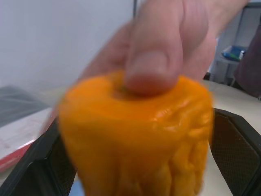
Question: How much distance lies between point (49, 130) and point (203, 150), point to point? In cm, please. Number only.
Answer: 6.5

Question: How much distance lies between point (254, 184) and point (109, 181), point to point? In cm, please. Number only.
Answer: 5.5

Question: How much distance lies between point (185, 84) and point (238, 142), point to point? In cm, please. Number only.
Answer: 3.4

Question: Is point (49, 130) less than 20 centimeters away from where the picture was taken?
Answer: Yes.

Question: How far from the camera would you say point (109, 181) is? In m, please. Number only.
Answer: 0.057

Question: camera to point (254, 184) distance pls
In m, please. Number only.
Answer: 0.061

